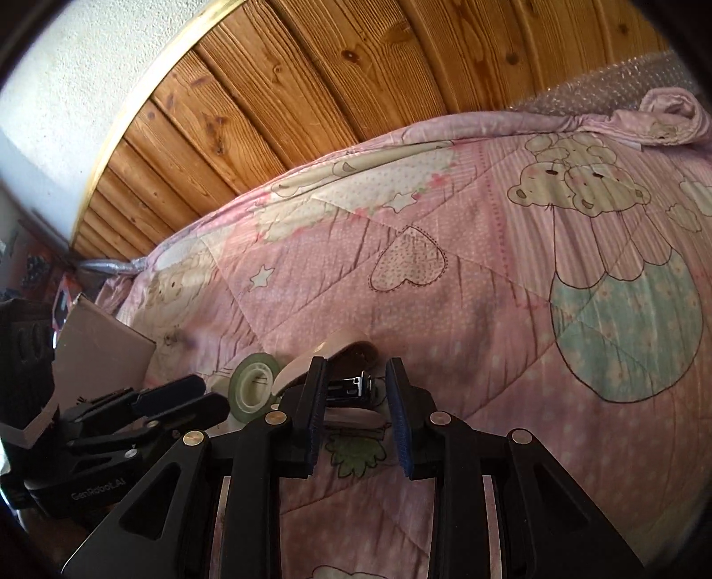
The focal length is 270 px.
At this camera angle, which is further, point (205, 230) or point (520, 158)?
point (205, 230)

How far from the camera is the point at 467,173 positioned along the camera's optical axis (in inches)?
7.16

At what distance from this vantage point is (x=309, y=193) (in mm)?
266

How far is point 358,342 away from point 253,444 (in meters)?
0.071

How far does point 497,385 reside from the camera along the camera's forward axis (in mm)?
104

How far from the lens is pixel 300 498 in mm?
112

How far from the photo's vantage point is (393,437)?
113 mm

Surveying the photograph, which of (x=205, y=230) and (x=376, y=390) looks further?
(x=205, y=230)

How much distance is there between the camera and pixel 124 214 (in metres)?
0.372

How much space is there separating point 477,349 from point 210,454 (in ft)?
0.379

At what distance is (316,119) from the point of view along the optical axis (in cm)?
22.6

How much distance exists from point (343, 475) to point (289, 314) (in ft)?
0.368

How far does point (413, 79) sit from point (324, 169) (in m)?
0.126

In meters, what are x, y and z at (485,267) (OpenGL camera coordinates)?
(0.072, 0.015, -0.136)

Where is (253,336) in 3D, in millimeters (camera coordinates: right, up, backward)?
(-73, -30, -192)

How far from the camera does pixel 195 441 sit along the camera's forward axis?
0.206 ft

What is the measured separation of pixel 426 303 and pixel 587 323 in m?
0.087

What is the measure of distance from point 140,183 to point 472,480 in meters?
0.494

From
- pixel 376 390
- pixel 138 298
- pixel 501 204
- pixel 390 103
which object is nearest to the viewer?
pixel 376 390

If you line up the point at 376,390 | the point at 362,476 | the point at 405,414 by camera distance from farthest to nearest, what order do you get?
the point at 376,390, the point at 362,476, the point at 405,414

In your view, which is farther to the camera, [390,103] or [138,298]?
[138,298]

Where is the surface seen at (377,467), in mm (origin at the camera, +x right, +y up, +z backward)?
(12, -79, -108)

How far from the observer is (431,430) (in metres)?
0.074
